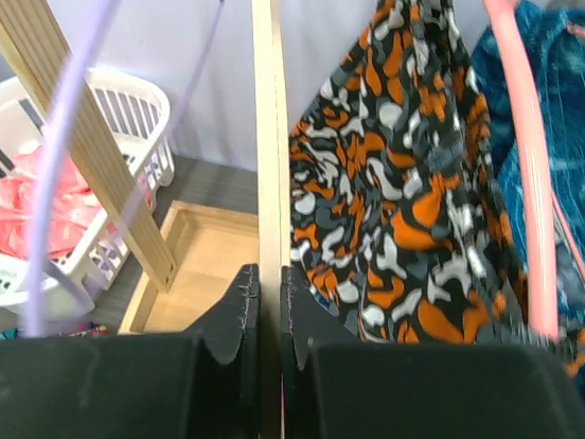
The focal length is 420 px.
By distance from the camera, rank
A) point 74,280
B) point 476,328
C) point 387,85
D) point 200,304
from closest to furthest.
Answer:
point 476,328 → point 387,85 → point 74,280 → point 200,304

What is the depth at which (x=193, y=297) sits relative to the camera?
63.8cm

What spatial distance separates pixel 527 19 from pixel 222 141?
0.52 meters

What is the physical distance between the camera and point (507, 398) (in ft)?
0.10

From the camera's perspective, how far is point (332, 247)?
1.863ft

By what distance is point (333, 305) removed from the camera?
0.50 m

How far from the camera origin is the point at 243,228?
0.69 meters

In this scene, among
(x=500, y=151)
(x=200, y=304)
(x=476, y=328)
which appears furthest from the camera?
(x=200, y=304)

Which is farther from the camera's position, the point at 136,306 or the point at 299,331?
the point at 136,306

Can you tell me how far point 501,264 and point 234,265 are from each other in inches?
19.69

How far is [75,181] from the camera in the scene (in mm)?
629

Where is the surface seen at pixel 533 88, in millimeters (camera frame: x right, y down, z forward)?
(107, -58, 186)

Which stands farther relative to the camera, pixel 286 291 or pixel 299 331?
pixel 286 291

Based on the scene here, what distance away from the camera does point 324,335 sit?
84mm

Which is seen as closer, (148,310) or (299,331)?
(299,331)

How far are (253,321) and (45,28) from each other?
299 mm

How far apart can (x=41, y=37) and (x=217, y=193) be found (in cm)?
47.6

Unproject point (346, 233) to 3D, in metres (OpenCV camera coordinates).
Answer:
(0.073, 0.020, 0.571)

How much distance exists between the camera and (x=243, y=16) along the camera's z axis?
0.53 meters

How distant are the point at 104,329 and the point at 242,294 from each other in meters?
0.57

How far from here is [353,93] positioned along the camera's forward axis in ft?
1.74

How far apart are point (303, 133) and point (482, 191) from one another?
1.377ft

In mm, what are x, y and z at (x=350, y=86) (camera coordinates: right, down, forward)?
(72, -165, 520)
